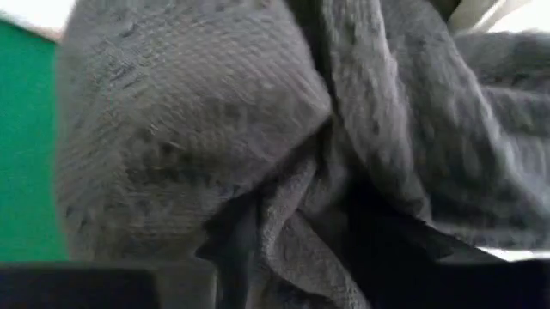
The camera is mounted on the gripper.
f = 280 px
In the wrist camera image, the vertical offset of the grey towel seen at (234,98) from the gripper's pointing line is 0.04 metres up.
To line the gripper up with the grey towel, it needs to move 0.02 metres to the left.
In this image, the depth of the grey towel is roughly 0.07 metres.
